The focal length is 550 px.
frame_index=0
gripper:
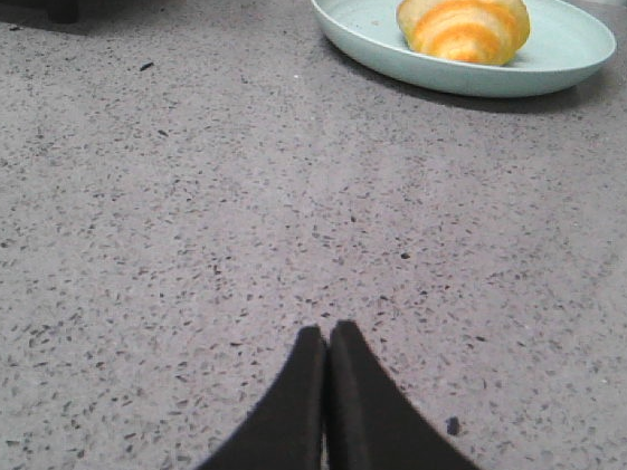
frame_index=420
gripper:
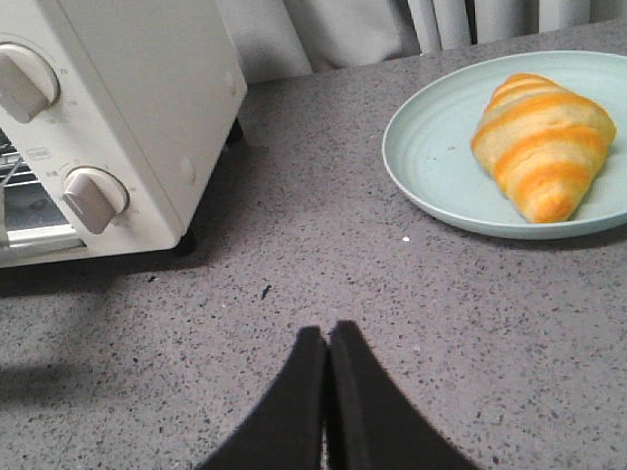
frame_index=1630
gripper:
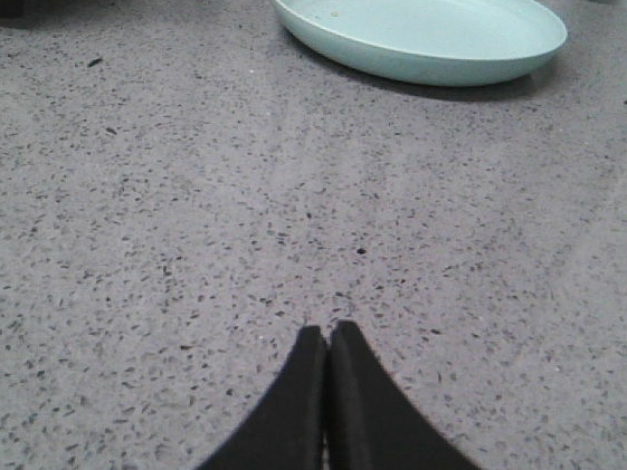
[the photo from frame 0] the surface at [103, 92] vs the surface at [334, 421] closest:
surface at [334, 421]
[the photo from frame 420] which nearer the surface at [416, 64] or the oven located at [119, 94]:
oven located at [119, 94]
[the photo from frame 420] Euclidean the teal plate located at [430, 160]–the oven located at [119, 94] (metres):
0.211
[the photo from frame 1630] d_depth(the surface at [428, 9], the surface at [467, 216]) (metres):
0.198
